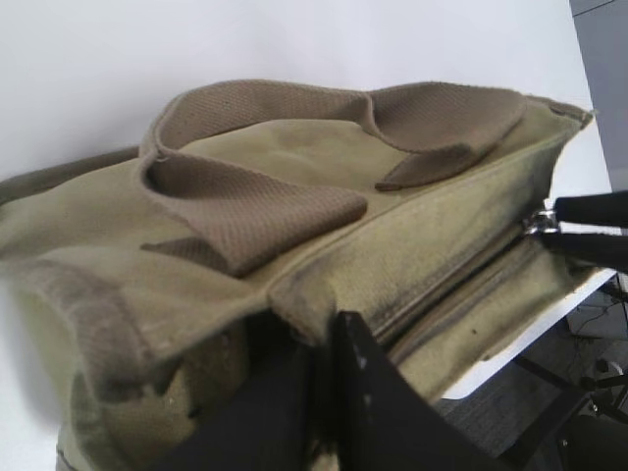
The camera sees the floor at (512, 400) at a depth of 1.577 m.
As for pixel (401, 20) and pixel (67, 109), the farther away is pixel (401, 20).
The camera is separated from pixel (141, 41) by 0.300 m.
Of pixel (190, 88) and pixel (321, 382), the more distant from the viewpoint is pixel (190, 88).
